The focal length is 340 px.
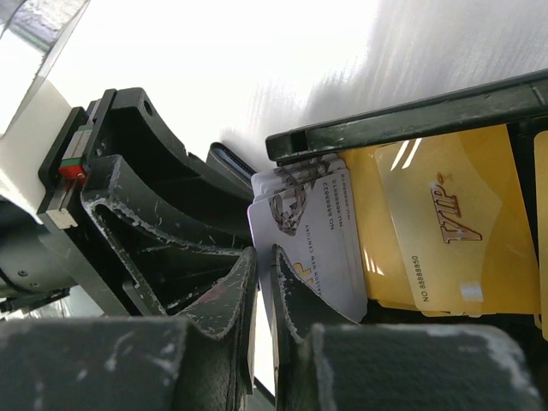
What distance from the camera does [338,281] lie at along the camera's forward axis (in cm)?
17.6

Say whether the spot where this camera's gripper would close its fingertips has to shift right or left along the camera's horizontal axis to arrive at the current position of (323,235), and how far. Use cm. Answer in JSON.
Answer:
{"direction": "right", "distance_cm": 2.8}

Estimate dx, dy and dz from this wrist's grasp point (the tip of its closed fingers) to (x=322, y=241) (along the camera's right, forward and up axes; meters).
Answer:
(0.028, 0.017, 0.004)

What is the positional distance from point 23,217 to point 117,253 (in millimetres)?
47

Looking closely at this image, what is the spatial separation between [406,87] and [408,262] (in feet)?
0.283

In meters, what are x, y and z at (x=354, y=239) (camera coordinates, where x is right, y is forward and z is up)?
(0.043, 0.181, -0.017)

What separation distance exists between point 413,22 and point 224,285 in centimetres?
14.4

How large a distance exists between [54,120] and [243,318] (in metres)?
0.113

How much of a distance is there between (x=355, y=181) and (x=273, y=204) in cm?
5.3

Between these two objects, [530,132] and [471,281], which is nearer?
[530,132]

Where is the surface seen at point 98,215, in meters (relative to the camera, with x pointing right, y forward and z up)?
(-0.060, 0.114, -0.002)

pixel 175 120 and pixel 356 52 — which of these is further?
pixel 175 120

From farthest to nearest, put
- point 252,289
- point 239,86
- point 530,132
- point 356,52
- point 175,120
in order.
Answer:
point 175,120
point 239,86
point 356,52
point 530,132
point 252,289

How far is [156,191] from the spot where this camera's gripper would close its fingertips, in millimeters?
70

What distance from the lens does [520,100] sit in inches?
3.40

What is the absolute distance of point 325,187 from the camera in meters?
0.166

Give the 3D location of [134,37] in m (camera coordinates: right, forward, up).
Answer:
(-0.131, 0.312, 0.161)

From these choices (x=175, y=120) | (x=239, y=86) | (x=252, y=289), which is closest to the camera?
(x=252, y=289)

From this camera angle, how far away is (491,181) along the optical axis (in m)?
0.134

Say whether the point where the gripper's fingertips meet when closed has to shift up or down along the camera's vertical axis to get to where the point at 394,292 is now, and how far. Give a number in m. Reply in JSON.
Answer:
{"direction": "down", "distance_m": 0.025}

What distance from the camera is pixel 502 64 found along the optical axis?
0.444 feet

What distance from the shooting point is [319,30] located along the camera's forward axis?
0.185 metres

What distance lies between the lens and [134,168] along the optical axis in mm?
166

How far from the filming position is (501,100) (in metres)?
0.089

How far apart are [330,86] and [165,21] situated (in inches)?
6.70

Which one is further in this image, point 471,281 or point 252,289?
point 471,281

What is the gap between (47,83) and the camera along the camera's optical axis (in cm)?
13.1
